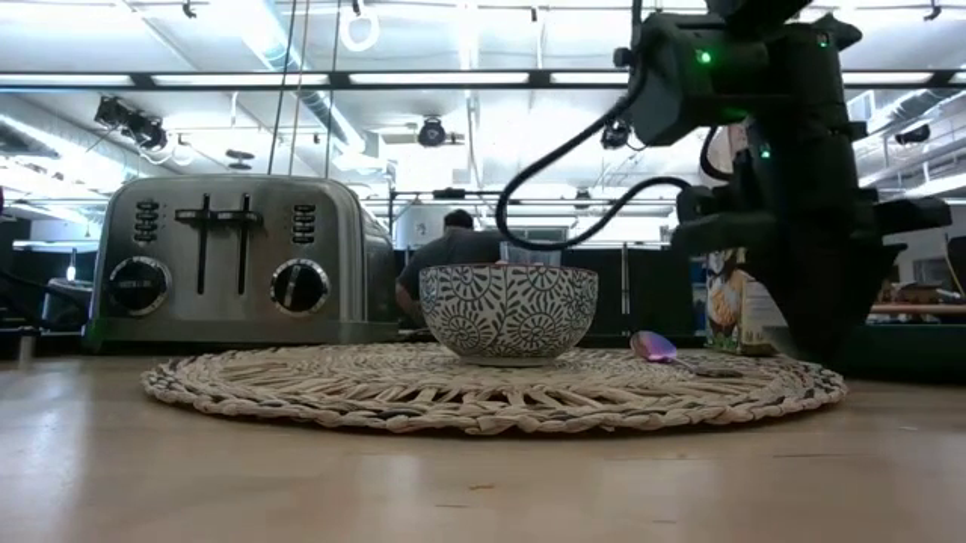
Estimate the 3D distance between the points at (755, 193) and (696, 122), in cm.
6.6
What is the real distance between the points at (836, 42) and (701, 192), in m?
0.121
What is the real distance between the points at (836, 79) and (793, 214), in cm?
8.6
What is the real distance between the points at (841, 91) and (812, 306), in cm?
13.2
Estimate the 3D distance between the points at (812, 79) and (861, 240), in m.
0.105
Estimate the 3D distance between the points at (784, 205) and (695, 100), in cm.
8.7
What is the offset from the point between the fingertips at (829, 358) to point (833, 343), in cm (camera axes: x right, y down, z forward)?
0.7, -0.9, 0.6
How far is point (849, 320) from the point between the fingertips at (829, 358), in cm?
2.6
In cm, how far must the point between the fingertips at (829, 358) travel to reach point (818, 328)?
3.2
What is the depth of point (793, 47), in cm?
29.8
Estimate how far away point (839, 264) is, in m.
0.316
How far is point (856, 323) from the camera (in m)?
0.304
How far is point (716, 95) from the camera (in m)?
0.287
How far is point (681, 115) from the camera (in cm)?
29.3
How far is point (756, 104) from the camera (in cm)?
31.4
